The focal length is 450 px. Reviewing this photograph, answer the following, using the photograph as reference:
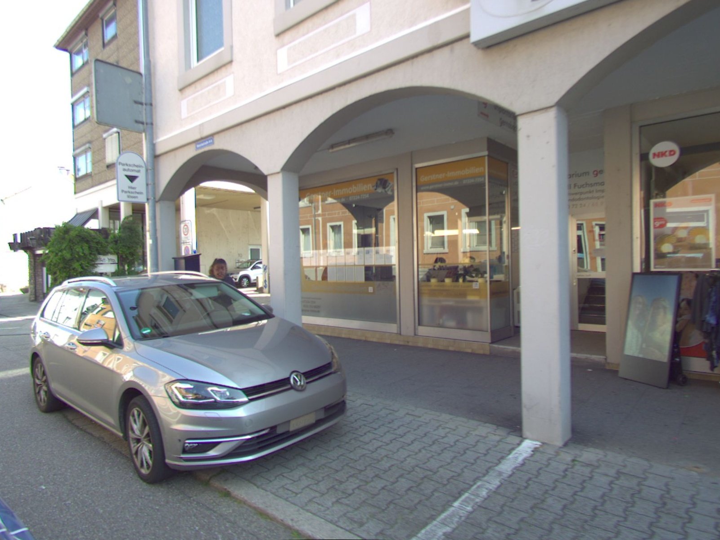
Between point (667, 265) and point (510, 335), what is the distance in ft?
7.86

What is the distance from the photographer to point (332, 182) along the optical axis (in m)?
9.15

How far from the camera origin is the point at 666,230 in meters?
5.67

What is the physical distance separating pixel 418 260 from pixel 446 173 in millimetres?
1496

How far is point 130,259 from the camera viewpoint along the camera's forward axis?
70.4ft

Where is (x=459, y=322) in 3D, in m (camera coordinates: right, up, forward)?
(1.66, -0.86, 7.59)

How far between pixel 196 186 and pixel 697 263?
25.5 ft

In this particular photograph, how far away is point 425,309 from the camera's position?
26.3 ft

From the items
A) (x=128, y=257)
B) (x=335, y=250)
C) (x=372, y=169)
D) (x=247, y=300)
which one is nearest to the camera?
(x=247, y=300)

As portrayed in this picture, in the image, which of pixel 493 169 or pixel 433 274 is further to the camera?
pixel 433 274

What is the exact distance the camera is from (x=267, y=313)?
4.59 meters

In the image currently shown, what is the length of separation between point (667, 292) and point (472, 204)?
205 inches

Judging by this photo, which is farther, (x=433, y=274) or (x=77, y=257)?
(x=77, y=257)

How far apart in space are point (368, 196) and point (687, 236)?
495cm

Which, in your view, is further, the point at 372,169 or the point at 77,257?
the point at 77,257

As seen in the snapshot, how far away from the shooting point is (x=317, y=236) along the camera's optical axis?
736 inches

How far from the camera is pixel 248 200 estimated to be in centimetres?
2199

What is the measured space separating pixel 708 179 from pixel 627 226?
5.95 ft

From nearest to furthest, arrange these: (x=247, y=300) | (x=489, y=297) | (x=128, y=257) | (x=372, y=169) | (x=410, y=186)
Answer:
(x=247, y=300) < (x=489, y=297) < (x=410, y=186) < (x=372, y=169) < (x=128, y=257)

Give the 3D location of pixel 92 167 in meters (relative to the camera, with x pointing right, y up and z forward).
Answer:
(-14.65, 5.45, 23.89)

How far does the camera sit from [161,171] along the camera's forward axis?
7.54m

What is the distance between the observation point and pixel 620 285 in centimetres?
960

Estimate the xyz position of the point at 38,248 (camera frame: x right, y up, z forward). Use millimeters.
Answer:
(-15610, 1027, 21041)
